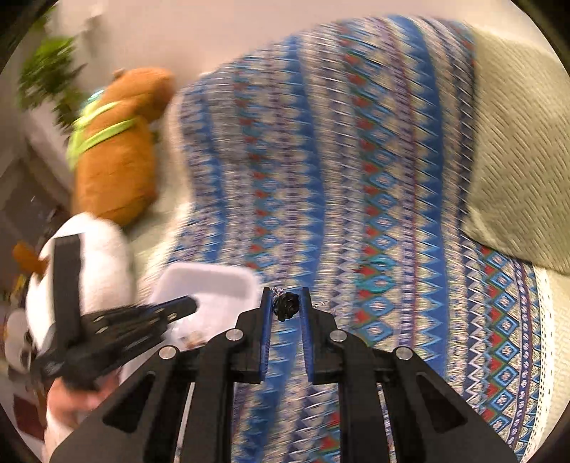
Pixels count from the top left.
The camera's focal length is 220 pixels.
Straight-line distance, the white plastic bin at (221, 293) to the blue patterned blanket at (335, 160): 0.29 metres.
